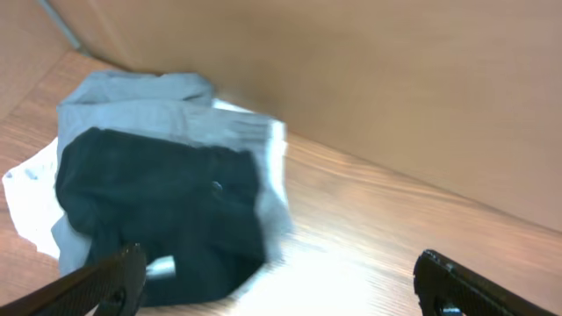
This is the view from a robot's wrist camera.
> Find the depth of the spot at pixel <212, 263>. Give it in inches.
It's roughly 11.7 inches from the lens.
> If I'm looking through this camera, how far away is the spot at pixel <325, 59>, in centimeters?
About 30.0 centimeters.
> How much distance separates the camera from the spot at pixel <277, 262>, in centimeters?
I'd say 39.1 centimeters.
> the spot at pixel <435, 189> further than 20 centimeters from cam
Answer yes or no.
Yes
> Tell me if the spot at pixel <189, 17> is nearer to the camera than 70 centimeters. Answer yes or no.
Yes
